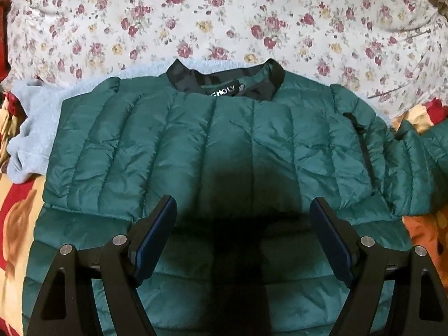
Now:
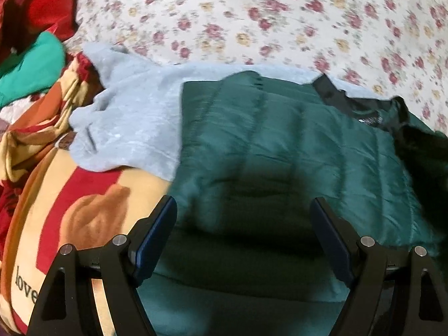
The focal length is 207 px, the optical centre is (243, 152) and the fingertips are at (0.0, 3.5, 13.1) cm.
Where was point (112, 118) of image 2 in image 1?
[32, 141]
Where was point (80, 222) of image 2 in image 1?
[12, 222]
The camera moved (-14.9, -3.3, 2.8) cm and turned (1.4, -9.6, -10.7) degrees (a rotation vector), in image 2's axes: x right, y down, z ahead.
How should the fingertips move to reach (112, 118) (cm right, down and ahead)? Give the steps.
Same point in image 1: (32, 141)
Lens distortion: too large to triangulate
Depth ≈ 27.2 cm
Right of the camera ≈ -20.3 cm
Down from the camera ≈ -5.2 cm
Offset = (right, down, depth) − fingertips = (-20.3, -5.2, 27.2) − (0.0, 3.5, 13.1) = (-20.3, -8.7, 14.1) cm
Would the fingertips close on that exact spot? no
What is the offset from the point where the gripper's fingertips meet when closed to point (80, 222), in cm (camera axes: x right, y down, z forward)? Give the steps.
Same point in image 1: (12, 222)
Lens distortion: too large to triangulate
Depth ≈ 16.1 cm
Right of the camera ≈ -17.6 cm
Down from the camera ≈ 7.6 cm
Offset = (right, down, depth) − fingertips = (-17.6, 7.6, 16.1) − (0.0, 3.5, 13.1) = (-17.6, 4.1, 3.0) cm
Would the fingertips close on that exact spot? no
